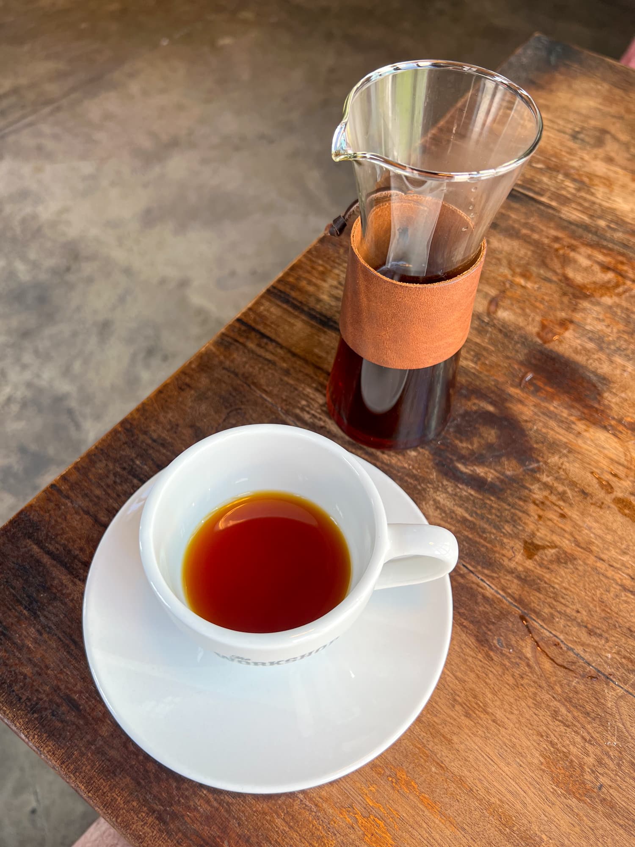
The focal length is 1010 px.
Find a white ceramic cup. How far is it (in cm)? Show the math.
Location: (299, 477)
Endpoints: (144, 510), (456, 555)
Span in the image = sqrt((456 - 144)^2 + (555 - 510)^2) = 315 px
Real span: about 12.6 cm
Depth = focal length * real span / span in the image = 1010 * 12.6 / 315 = 40.4 cm
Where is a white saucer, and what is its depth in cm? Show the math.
Location: (260, 700)
Endpoints: (88, 662), (433, 685)
Span in the image = sqrt((433 - 88)^2 + (685 - 662)^2) = 346 px
Real span: about 13.7 cm
Depth = focal length * real span / span in the image = 1010 * 13.7 / 346 = 40.0 cm
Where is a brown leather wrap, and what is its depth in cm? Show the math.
Location: (404, 308)
Endpoints: (344, 283), (466, 335)
Span in the image = sqrt((466 - 344)^2 + (335 - 283)^2) = 133 px
Real span: about 5.6 cm
Depth = focal length * real span / span in the image = 1010 * 5.6 / 133 = 42.5 cm
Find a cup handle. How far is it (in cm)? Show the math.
Location: (417, 554)
Endpoints: (375, 583), (455, 538)
Span in the image = sqrt((455 - 375)^2 + (583 - 538)^2) = 92 px
Real span: about 3.6 cm
Depth = focal length * real span / span in the image = 1010 * 3.6 / 92 = 39.5 cm
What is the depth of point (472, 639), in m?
0.43
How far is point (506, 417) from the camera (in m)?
0.50
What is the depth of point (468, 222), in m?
0.41
